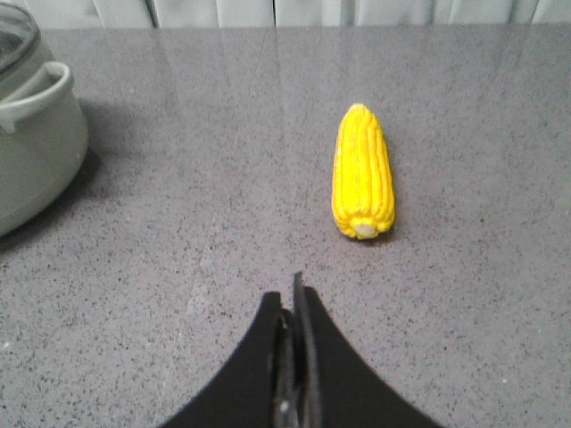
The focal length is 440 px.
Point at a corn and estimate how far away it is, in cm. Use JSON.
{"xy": [361, 192], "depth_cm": 35.5}
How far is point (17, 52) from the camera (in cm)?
34.5
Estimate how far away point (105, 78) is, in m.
0.604
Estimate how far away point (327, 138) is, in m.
0.481
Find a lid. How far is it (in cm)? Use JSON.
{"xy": [19, 27], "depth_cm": 40.8}
